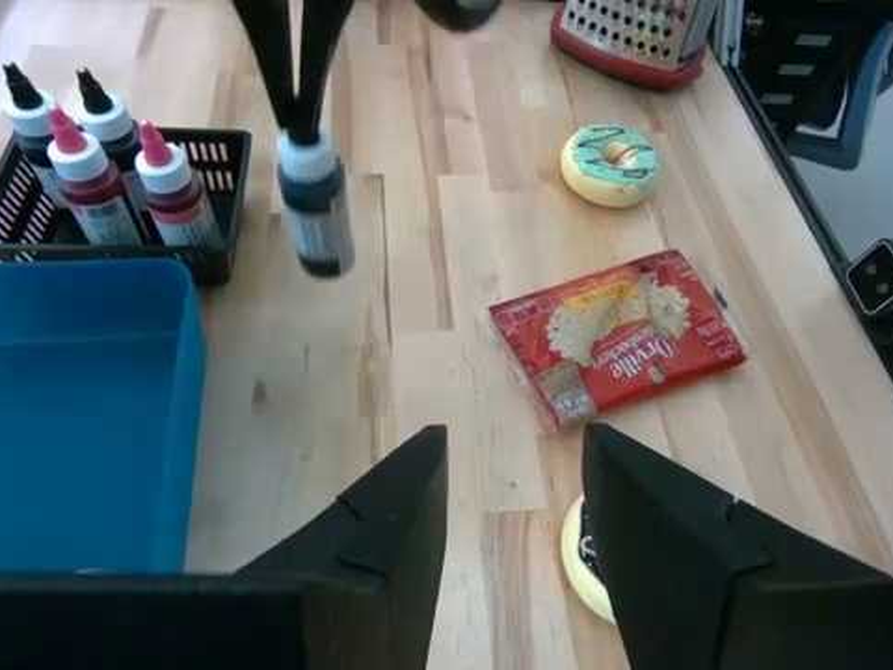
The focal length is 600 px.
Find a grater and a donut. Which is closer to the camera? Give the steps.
Grater: pixel (635, 38), depth ≈ 56.5 cm
Donut: pixel (611, 157), depth ≈ 49.7 cm
Comparison: 49.7 < 56.5
Answer: donut
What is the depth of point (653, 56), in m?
0.571
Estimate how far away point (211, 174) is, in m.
0.445
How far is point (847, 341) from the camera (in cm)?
44.9
